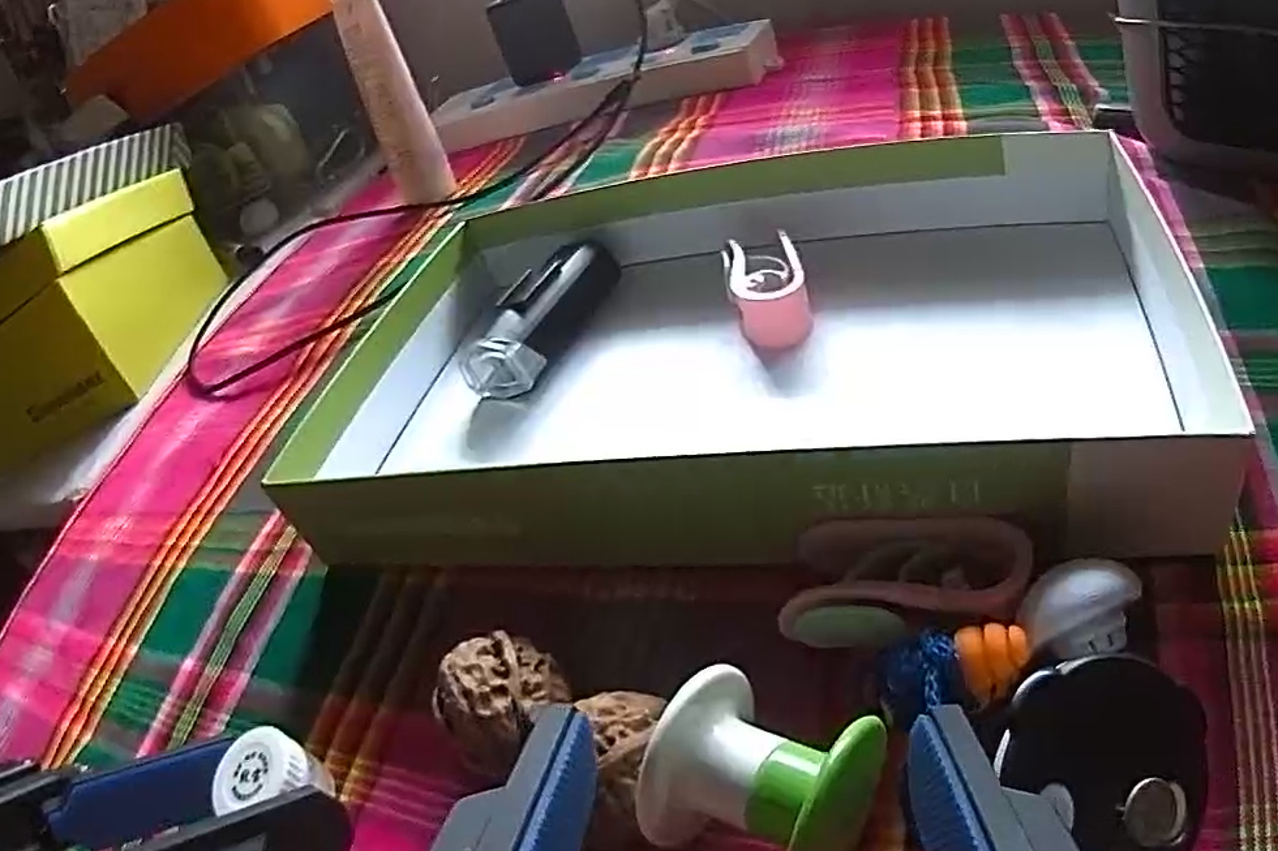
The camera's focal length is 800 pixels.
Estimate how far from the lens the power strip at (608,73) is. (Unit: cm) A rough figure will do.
44 cm
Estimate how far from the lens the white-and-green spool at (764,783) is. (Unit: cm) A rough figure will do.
12 cm
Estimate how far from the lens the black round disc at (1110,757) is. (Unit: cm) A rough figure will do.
11 cm
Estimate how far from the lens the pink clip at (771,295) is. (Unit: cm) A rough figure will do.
22 cm
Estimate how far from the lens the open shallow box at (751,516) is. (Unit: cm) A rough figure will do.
17 cm
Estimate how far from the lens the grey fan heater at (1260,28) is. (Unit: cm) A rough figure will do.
20 cm
